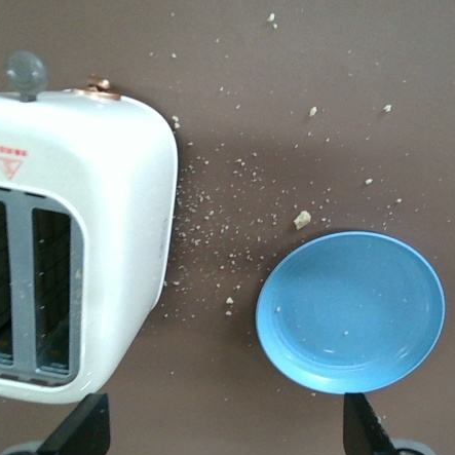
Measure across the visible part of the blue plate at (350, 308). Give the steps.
Physical span ≈ 19.5 cm
Edges: (257, 312), (444, 312)
Span in pixels = 444 − 257 = 187 px
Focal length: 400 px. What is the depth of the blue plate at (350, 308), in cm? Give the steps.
Distance from the camera = focal length × physical span ÷ span in pixels = 400 × 19.5 ÷ 187 = 41.7 cm
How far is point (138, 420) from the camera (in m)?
0.518
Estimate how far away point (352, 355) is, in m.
0.460
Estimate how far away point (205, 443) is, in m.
0.528
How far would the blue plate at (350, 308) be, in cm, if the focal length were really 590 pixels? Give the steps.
Distance from the camera = focal length × physical span ÷ span in pixels = 590 × 19.5 ÷ 187 = 61.5 cm
